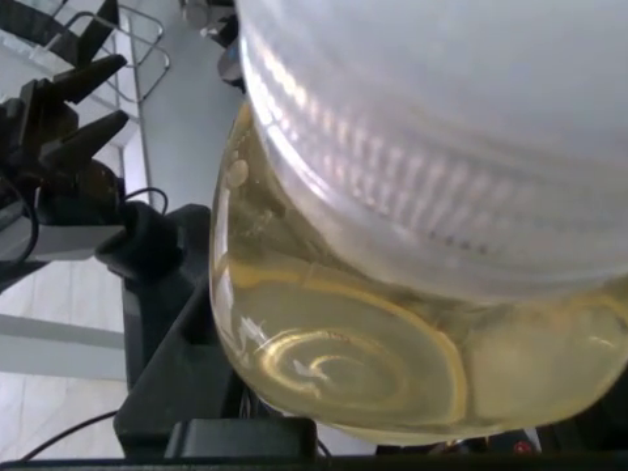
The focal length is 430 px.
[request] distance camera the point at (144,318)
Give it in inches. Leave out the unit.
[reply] 21.8
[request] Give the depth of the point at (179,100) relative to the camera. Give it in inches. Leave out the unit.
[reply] 108.7
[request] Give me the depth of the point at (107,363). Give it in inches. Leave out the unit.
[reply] 76.3
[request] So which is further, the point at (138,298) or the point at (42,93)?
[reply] point at (138,298)
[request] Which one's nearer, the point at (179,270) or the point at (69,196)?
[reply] point at (69,196)
